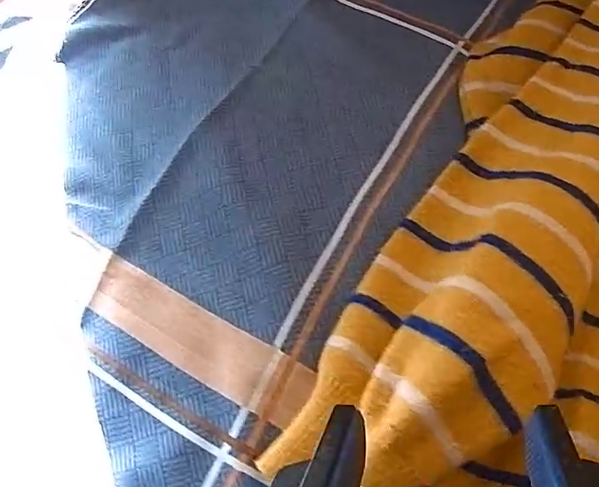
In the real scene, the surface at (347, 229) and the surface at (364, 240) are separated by 0.8 centimeters, point to point.
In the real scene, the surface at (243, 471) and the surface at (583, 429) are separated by 12.4 centimeters, point to point.
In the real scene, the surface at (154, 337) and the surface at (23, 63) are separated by 20.1 centimeters, point to point.
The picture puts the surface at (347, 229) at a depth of 20.8 centimeters.
